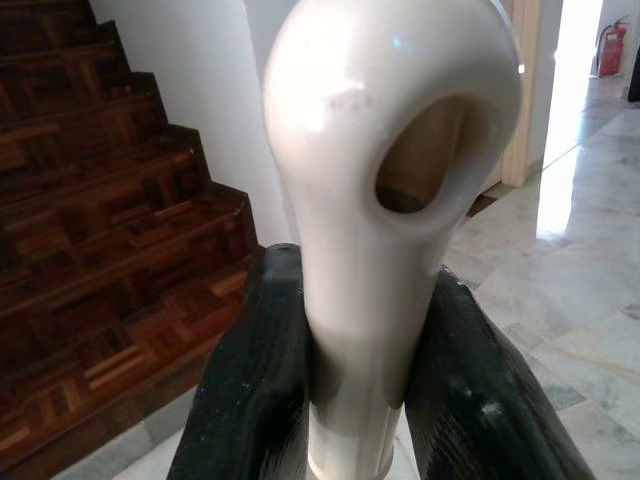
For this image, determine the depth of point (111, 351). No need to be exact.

roughly 95 cm

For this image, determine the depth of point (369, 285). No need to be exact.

roughly 6 cm

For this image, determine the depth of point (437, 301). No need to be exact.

roughly 7 cm

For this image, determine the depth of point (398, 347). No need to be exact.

roughly 7 cm

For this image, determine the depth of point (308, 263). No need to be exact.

roughly 6 cm

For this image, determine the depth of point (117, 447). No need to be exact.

roughly 86 cm

